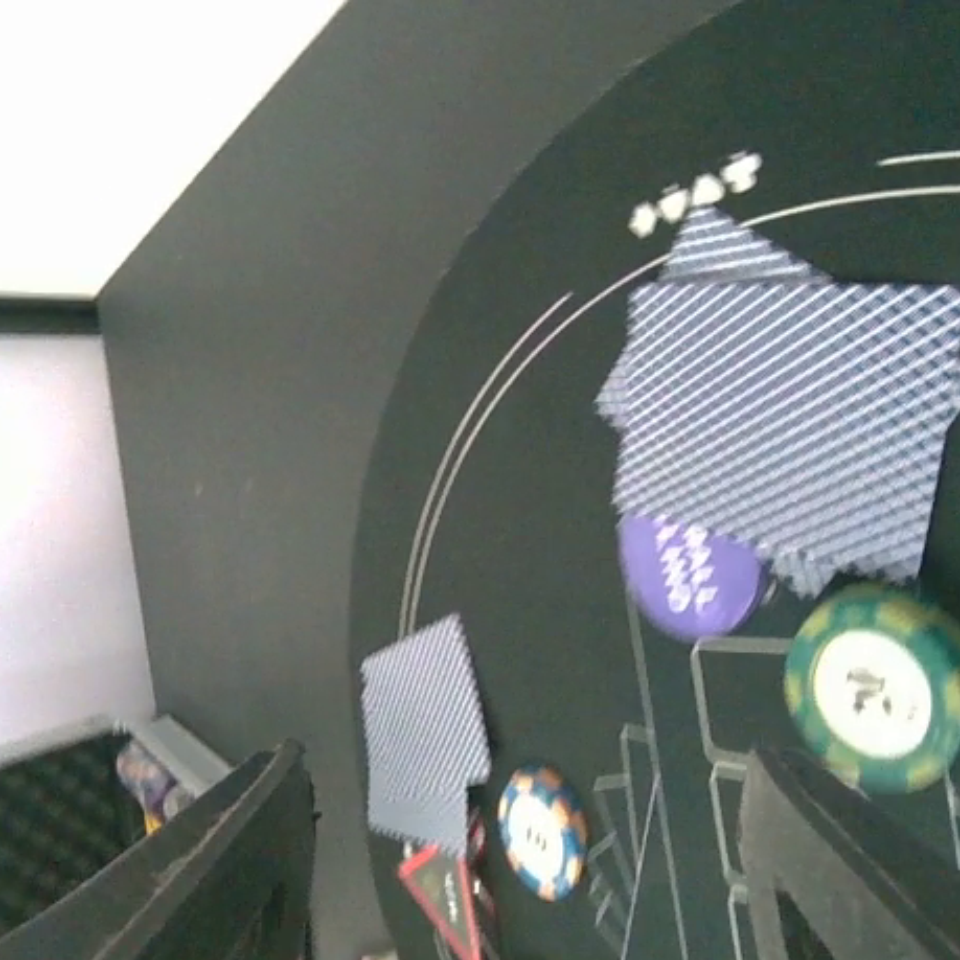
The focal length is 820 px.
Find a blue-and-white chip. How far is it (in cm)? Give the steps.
Position in the image: (542, 825)
Edge pixels: (523, 768), (566, 897)
Size in the image = sqrt((566 - 523)**2 + (897 - 768)**2) = 136 px
Physical size ~ 4.5 cm
Depth = focal length * physical size / size in the image = 820 * 4.5 / 136 = 27.1 cm
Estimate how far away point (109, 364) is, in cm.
66.9
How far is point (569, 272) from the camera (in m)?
0.25
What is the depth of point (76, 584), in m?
0.72
